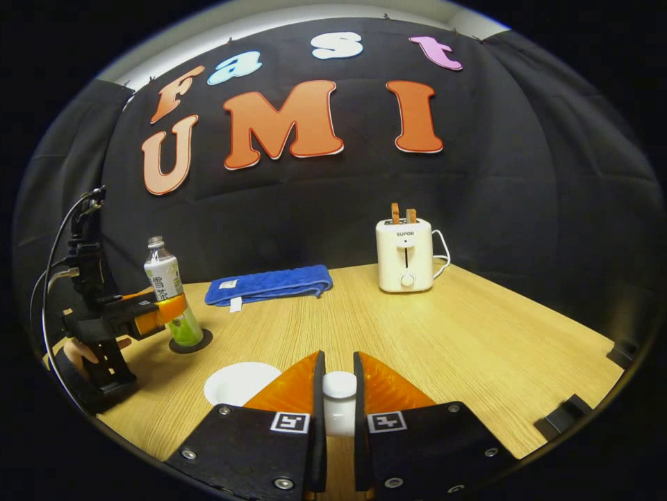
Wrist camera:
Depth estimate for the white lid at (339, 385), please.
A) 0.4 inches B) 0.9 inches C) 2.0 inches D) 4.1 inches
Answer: D
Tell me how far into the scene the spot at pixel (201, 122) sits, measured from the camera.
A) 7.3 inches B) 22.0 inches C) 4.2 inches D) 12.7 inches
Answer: B
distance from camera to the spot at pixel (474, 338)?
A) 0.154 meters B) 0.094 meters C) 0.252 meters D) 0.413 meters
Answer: C
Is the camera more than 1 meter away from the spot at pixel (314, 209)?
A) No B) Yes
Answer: A
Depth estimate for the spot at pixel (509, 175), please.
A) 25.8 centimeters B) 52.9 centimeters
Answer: B
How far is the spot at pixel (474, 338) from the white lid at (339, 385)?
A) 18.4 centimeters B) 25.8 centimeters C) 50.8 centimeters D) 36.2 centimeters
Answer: B
